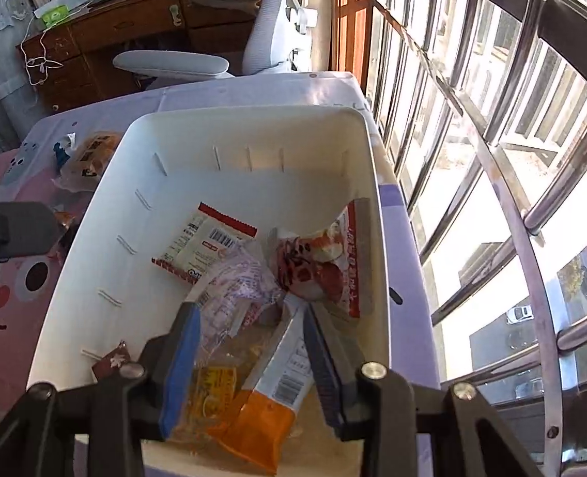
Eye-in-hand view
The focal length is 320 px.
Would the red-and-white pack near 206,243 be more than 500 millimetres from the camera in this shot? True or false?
False.
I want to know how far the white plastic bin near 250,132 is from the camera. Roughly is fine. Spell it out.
Three hundred twenty-four millimetres.
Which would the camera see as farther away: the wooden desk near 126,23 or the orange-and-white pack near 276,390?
The wooden desk.
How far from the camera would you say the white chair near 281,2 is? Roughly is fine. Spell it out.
Four hundred sixty-nine millimetres.
